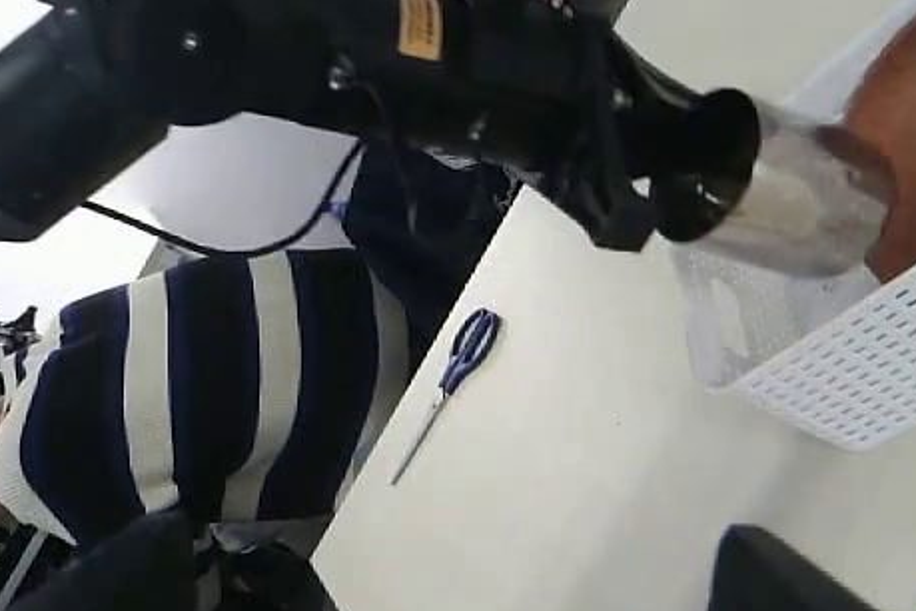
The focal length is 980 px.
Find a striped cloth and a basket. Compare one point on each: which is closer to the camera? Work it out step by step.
Striped cloth: pixel (226, 388), depth ≈ 123.3 cm
Basket: pixel (853, 358), depth ≈ 41.8 cm
Depths: 41.8 < 123.3
Closer to the camera: basket
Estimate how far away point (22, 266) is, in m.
2.821
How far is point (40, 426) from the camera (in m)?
1.292
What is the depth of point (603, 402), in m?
0.655
